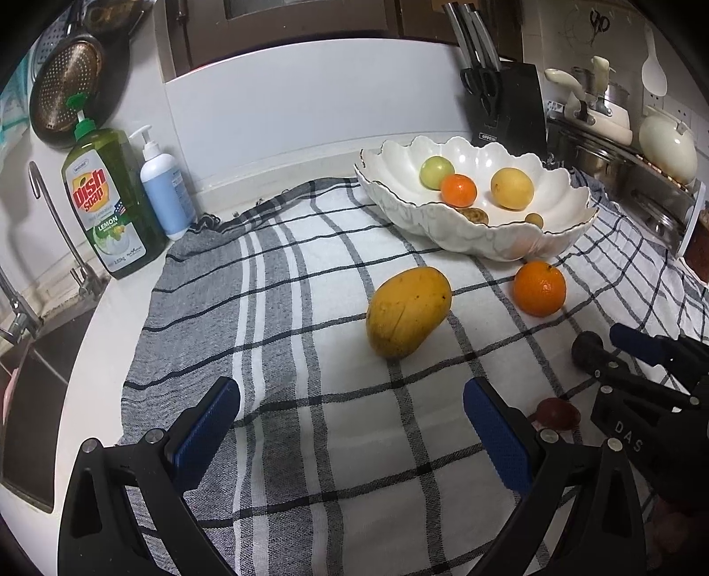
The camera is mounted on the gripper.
1. Which of the spot at pixel [177, 336] and the spot at pixel [510, 452] is at the greater distance from the camera?
the spot at pixel [177, 336]
2. What's the z-distance of the spot at pixel [228, 169] from the camera (millimeters)?
375 mm
3. If I'm looking through this camera, how far away is the spot at pixel [349, 296] (millimeters)?
226 mm
4. What's the camera's distance to the spot at pixel [432, 302] (millimeters)?
171 mm
5. how far apart the spot at pixel [228, 169] and the spot at pixel [510, 452]
Measure in millimeters.
476 mm
6. Could you work out the distance between the spot at pixel [177, 336] and the spot at pixel [432, 302] (millimeters)?
215 mm
7. In three-dimensional space, how far apart are the spot at pixel [157, 110] and the spot at pixel [349, 296] (millimeters)?
412 mm
